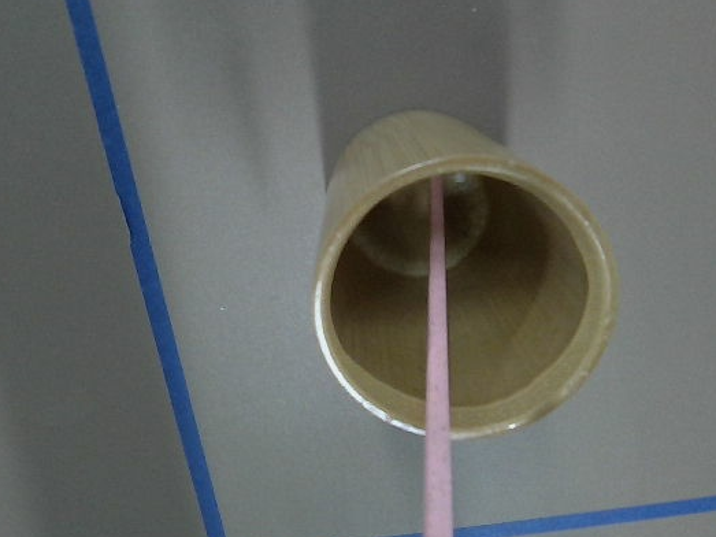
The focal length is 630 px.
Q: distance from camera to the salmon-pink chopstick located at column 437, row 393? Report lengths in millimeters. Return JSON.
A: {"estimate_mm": 153}
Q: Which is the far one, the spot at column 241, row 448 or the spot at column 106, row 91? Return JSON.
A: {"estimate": "spot at column 241, row 448"}
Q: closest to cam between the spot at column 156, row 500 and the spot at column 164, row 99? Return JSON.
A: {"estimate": "spot at column 164, row 99"}
